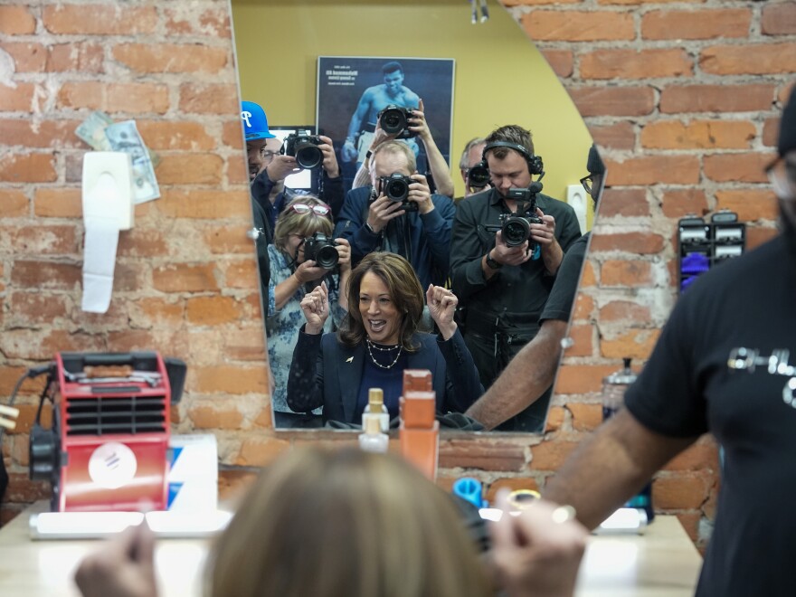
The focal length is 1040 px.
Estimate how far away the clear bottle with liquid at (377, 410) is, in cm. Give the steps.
Edge pixels: (381, 389), (382, 431)
Physical span parallel to the image plane: about 10.3 cm
Span in the image = sqrt((382 - 381)^2 + (431 - 389)^2) = 42 px
Distance = focal length * physical span / span in the image = 1040 * 10.3 / 42 = 255.0 cm
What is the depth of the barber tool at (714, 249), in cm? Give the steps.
Edge pixels: (682, 217), (682, 291)
Physical span parallel to the image plane: about 18.2 cm
Span in the image = 291 - 217 = 74 px
Distance = focal length * physical span / span in the image = 1040 * 18.2 / 74 = 255.8 cm
